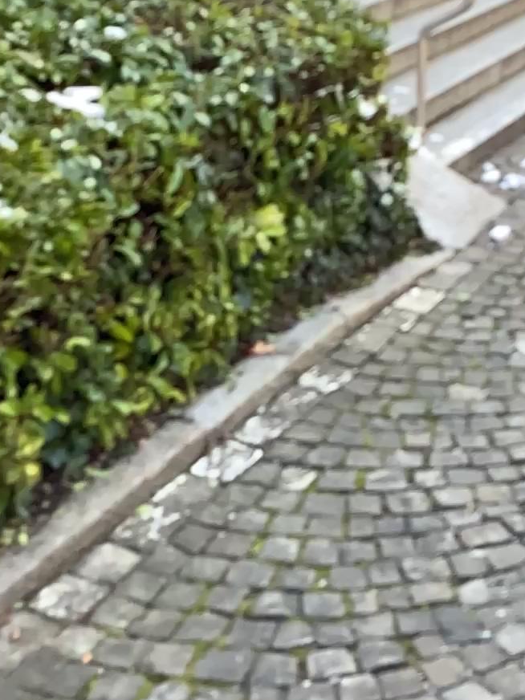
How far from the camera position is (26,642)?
267cm

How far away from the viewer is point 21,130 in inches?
122

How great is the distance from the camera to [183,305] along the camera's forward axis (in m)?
3.48

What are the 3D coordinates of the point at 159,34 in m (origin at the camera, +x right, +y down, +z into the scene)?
(-0.31, -0.96, 3.82)

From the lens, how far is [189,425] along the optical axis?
351cm

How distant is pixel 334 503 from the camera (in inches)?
124

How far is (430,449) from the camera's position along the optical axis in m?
3.40

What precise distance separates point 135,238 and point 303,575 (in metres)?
0.98

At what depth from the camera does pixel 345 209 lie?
4.30 metres

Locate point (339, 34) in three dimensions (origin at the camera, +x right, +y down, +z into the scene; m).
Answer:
(0.27, -1.10, 4.36)

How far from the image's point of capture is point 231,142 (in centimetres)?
372

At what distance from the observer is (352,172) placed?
4.29m

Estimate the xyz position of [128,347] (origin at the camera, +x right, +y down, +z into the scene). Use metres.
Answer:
(-0.34, -0.01, 3.28)
